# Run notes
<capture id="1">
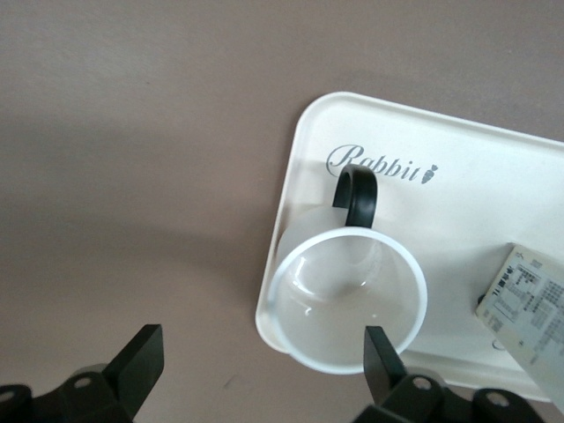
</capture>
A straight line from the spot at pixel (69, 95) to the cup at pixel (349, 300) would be twenty-eight centimetres long.
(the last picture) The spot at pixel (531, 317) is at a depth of twenty-four centimetres.
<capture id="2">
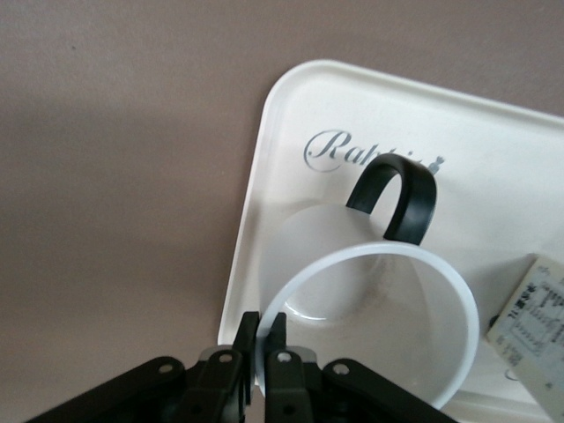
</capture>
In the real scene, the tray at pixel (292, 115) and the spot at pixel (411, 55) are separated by eight centimetres, point to point.
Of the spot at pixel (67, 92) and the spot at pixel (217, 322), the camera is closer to the spot at pixel (67, 92).
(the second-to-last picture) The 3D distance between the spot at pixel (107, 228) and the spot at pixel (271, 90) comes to eighteen centimetres.
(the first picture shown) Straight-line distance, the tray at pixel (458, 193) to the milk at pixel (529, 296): nine centimetres.
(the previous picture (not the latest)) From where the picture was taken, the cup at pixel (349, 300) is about twenty-nine centimetres away.
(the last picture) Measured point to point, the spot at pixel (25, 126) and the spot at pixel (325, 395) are twenty-three centimetres apart.
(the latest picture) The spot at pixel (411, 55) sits twenty centimetres from the camera.
